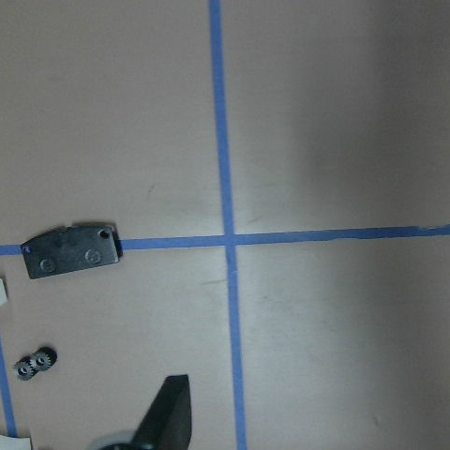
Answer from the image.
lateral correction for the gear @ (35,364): left
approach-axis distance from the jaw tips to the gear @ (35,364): 23.5 cm
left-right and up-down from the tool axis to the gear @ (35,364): left 25.0 cm, down 9.9 cm
